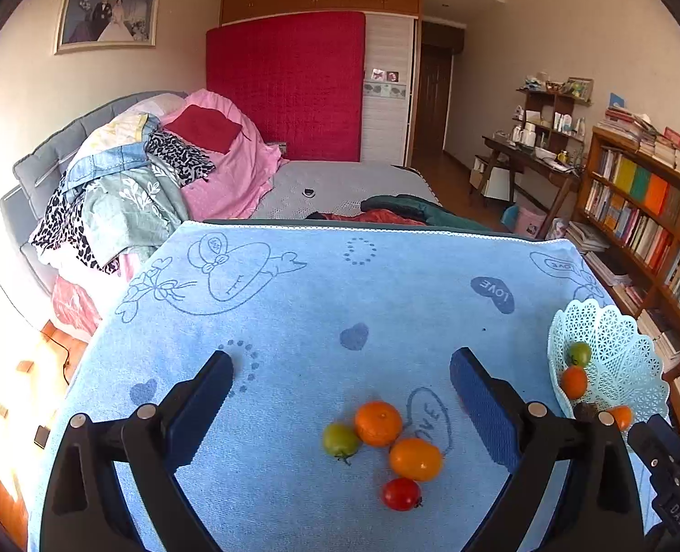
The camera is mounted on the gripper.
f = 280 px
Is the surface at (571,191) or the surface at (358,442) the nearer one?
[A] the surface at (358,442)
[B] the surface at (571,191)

A

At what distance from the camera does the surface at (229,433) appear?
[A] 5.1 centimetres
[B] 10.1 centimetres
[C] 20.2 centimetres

C

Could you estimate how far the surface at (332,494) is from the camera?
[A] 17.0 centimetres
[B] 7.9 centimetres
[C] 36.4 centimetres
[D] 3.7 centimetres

A

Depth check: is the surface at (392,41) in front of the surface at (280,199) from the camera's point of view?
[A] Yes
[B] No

B

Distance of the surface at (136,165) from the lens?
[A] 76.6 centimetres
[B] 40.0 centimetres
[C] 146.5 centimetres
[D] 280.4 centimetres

A

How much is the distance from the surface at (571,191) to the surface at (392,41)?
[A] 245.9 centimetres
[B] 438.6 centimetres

A

